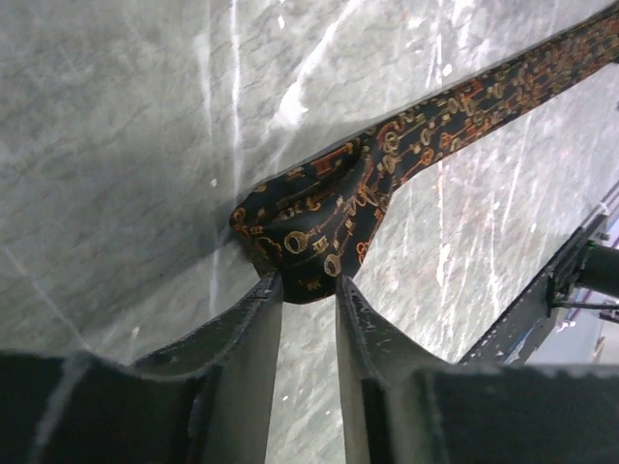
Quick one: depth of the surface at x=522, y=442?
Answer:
0.029 m
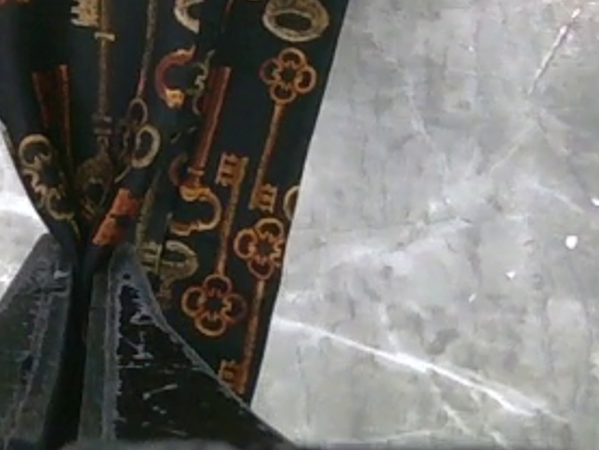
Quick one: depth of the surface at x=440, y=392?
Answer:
0.250 m
